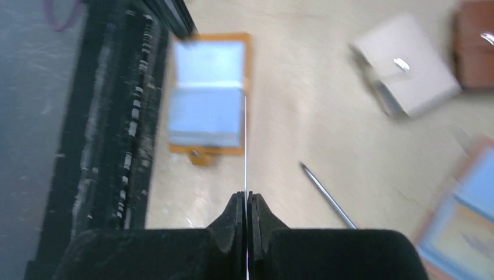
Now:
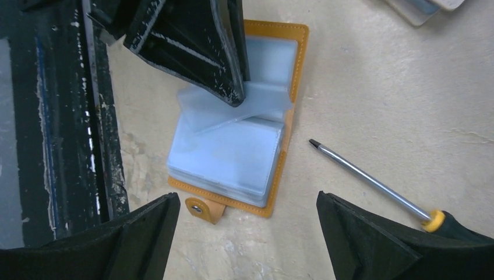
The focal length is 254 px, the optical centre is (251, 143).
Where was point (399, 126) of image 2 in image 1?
[357, 170]
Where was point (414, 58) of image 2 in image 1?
[379, 130]
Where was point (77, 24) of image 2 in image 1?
[149, 17]
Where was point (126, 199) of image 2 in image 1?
[149, 163]
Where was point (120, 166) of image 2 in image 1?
[150, 136]
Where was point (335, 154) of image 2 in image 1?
[312, 176]
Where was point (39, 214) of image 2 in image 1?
[74, 154]
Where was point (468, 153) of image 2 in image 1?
[391, 199]
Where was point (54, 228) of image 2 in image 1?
[83, 169]
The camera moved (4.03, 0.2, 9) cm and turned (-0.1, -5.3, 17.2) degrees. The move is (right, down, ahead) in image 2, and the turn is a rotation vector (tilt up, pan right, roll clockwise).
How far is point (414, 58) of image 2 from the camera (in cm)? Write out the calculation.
In image 1: (379, 130)
Lens distortion: small
With the camera's turn undone = (379, 130) rotated by (0.1, 5.3, -17.2) degrees = (399, 86)
Disparity in y = 86 - 58 = 28 px
Pixels from centre = 86 - 143 = -57 px
Depth = (focal length · move down - pixels from centre · move ahead) / disparity = (254 · 0.2 - (-57) · 9) / 28 = (50.8 - (-513)) / 28 = 563.8 / 28 = 20.1 cm
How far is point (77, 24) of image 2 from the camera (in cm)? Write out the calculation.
In image 1: (149, 17)
Lens distortion: small
With the camera's turn undone = (149, 17) rotated by (0.1, 5.3, -17.2) degrees = (144, 52)
Disparity in x = 144 - 77 = 67 px
Pixels from centre = 144 - 251 = -107 px
Depth = (focal length · move right - pixels from centre · move ahead) / disparity = (254 · 4.03 - (-107) · 9) / 67 = (1023.62 - (-963)) / 67 = 1986.62 / 67 = 29.7 cm
